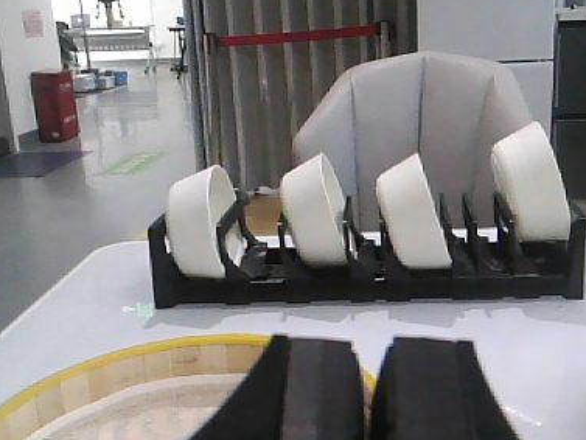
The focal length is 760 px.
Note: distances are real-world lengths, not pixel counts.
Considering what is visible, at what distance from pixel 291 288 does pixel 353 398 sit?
61.2 cm

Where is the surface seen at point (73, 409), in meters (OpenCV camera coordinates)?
(-0.129, 0.113, 0.471)

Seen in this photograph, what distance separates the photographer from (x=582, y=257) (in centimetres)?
66.5

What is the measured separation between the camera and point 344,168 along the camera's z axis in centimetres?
158.8

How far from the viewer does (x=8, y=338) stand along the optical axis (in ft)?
2.248

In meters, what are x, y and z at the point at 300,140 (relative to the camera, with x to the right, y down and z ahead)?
(0.016, -0.161, 1.556)

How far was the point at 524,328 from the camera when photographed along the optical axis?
2.040 feet

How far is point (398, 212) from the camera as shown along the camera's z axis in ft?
2.225

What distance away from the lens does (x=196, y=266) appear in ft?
2.356

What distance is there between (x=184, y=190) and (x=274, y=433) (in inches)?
25.38

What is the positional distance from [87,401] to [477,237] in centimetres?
43.5

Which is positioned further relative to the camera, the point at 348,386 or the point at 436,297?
the point at 436,297

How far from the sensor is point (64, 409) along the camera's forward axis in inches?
18.39

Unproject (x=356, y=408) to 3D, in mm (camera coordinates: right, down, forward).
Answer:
(8, 24, 96)

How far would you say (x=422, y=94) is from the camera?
1.596 m

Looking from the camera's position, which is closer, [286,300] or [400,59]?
[286,300]

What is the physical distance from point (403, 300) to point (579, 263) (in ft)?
0.533

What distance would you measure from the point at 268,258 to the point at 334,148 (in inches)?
31.68

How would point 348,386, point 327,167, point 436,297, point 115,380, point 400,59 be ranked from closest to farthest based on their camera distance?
point 348,386 < point 115,380 < point 436,297 < point 327,167 < point 400,59

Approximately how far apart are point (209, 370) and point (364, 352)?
153 millimetres

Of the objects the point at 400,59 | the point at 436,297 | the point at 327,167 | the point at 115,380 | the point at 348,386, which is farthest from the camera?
the point at 400,59

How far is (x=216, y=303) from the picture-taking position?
0.723m
